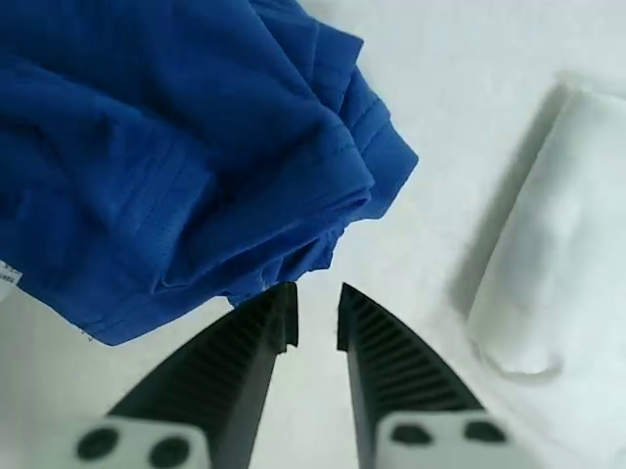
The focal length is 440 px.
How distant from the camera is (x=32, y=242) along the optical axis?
0.145 m

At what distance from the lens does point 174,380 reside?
90 mm

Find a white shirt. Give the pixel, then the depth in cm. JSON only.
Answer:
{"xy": [552, 283], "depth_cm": 16.9}

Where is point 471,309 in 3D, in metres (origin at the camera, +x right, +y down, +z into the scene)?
(0.065, 0.032, 0.192)

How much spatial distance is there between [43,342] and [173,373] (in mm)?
143

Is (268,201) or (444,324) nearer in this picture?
(268,201)

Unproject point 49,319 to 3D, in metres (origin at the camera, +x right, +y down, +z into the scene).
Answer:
(-0.120, 0.037, 0.194)

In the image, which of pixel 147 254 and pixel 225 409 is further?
pixel 147 254

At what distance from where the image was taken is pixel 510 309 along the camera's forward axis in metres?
0.175

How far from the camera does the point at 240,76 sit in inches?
5.55

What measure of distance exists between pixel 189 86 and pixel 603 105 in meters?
0.144

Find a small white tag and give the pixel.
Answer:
(9, 276)

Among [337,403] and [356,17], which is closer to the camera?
[356,17]

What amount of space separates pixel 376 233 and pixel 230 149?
0.236 feet

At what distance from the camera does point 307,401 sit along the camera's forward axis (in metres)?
0.212

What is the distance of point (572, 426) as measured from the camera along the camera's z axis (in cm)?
19.6

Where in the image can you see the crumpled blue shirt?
(148, 166)

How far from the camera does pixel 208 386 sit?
0.292ft

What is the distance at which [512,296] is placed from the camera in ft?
0.573

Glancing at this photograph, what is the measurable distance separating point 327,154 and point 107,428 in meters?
0.094
